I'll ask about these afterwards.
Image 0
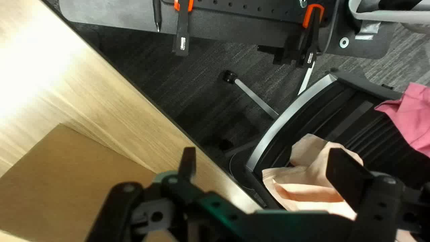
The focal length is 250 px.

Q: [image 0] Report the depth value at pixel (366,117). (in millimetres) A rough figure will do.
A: 650
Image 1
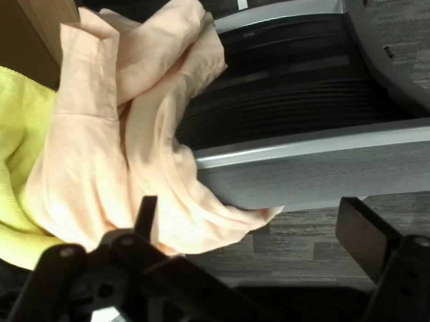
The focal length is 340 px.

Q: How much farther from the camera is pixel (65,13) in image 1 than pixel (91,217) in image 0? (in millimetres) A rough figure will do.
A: 147
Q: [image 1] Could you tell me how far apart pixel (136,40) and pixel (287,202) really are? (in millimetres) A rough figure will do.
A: 197
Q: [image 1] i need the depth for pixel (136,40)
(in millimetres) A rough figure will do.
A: 304
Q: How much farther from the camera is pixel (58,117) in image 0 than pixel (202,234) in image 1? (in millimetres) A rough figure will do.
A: 224
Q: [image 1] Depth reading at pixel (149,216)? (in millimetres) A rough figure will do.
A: 133
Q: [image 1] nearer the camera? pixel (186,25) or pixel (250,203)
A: pixel (250,203)
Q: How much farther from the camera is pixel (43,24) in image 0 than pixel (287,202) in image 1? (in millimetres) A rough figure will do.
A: 178
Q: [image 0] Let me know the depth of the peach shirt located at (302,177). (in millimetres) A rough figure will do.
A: 433
